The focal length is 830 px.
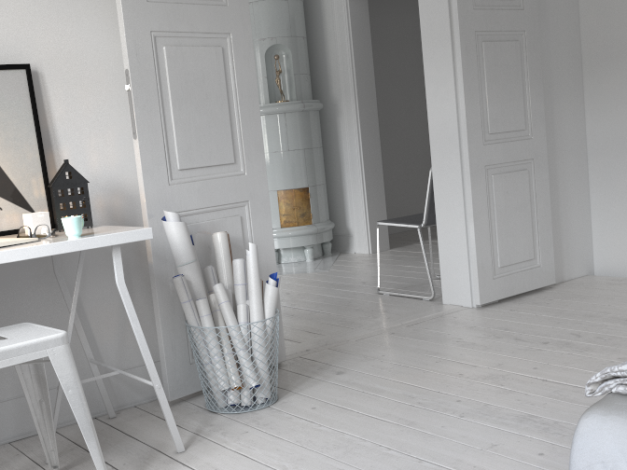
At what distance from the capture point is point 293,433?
287cm

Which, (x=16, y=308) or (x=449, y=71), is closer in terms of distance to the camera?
(x=16, y=308)

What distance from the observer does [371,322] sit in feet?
14.7

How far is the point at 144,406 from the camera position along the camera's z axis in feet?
11.0

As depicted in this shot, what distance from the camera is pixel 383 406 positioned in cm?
308

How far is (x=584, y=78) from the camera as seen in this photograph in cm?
515

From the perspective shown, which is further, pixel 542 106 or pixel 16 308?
pixel 542 106

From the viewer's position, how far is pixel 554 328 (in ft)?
13.1

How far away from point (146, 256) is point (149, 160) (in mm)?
419

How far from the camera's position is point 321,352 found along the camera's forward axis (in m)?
3.95

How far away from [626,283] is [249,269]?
2627 mm

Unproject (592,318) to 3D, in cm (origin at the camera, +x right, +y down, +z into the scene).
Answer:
(136, 41, 412)

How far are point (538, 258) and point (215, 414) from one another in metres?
2.44

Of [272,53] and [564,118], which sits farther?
[272,53]

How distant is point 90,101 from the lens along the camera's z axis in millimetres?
3219

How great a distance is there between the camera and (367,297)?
5.21 meters

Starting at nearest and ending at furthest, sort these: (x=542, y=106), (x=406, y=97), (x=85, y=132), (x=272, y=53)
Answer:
(x=85, y=132), (x=542, y=106), (x=272, y=53), (x=406, y=97)

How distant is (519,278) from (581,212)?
769 mm

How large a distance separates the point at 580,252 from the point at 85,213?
3.39 m

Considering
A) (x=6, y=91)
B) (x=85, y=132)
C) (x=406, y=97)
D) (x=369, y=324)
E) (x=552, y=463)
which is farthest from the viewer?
(x=406, y=97)

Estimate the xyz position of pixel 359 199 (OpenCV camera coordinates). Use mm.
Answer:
(392, -306, 7100)

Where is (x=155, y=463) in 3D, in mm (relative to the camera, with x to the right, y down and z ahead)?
(-522, 756, 2700)

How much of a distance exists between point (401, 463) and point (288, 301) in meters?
2.80
